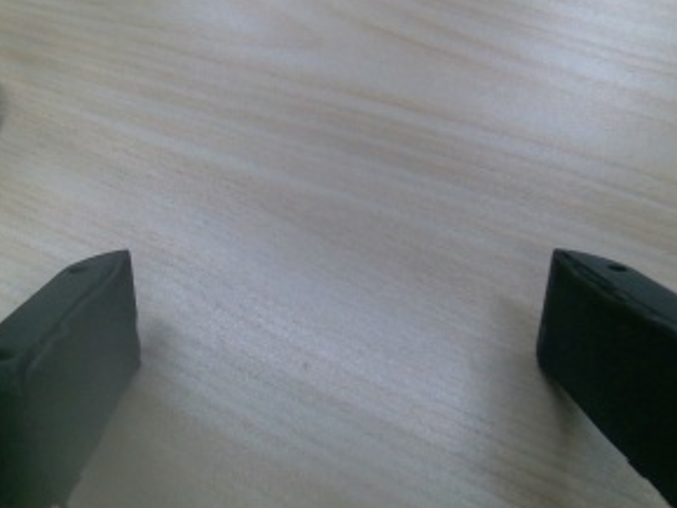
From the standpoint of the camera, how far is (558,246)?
13.3 centimetres

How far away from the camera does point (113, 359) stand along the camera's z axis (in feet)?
0.281

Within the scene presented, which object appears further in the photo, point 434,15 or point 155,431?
point 434,15

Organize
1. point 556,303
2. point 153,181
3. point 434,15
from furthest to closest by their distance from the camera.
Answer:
point 434,15, point 153,181, point 556,303

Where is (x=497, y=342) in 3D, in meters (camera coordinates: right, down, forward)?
(0.036, 0.020, 0.121)

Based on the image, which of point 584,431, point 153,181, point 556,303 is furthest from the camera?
point 153,181

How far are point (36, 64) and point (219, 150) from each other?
0.233ft

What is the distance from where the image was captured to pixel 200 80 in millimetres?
152

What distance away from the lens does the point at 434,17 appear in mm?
170

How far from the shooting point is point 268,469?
0.344ft

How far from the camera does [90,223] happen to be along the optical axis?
0.422 ft

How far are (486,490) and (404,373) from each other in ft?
0.091

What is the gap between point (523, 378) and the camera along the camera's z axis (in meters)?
0.117

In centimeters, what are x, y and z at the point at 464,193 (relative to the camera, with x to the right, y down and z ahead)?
(3.3, -1.6, 13.9)

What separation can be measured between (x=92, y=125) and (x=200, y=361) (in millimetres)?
80

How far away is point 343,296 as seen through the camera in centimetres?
12.3

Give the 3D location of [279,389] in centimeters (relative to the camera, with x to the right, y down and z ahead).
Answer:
(-1.3, 3.0, 11.2)

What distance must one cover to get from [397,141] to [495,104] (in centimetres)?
3.3

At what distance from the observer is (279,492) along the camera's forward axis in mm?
103

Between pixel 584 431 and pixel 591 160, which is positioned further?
pixel 591 160

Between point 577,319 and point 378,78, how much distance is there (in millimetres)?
99

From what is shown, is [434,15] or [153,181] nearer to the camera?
[153,181]
